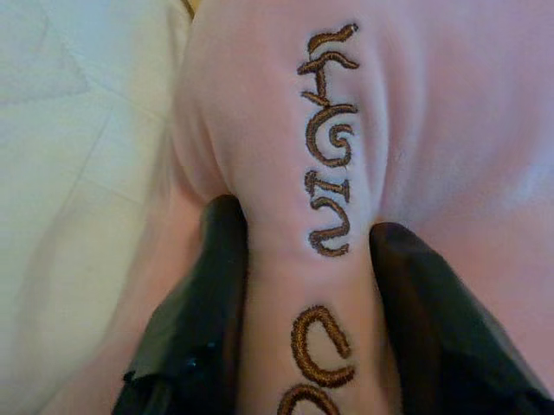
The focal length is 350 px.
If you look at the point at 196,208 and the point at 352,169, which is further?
the point at 196,208

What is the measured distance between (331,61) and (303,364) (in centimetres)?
6.8

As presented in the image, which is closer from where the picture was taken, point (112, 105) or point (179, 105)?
point (179, 105)

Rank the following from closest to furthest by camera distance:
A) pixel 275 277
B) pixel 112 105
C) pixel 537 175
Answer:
pixel 275 277 → pixel 537 175 → pixel 112 105

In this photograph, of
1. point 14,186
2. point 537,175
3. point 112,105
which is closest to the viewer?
point 537,175

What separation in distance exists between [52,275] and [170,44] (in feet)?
0.489

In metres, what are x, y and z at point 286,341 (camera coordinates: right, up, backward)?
(0.001, -0.027, -0.073)

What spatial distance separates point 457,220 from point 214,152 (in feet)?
0.235

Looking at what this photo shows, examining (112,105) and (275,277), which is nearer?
(275,277)

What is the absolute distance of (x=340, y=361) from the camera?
0.072 m

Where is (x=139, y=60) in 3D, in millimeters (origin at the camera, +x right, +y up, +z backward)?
(-75, 80, -185)

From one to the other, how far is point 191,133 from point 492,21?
0.279 ft

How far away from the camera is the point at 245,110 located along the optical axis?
0.084 meters

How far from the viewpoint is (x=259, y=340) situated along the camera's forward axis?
74 millimetres

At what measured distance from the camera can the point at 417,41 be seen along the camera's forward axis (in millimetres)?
89

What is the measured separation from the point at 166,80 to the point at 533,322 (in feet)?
0.620

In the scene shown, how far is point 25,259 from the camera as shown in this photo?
0.372 ft

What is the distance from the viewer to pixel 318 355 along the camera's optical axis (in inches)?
2.82

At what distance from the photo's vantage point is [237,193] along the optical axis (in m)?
0.087

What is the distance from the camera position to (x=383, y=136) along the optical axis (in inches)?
3.52

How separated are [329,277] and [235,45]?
0.060m

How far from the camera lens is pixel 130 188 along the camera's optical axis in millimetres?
142

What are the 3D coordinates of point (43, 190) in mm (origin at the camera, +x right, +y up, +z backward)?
(-86, 7, -126)
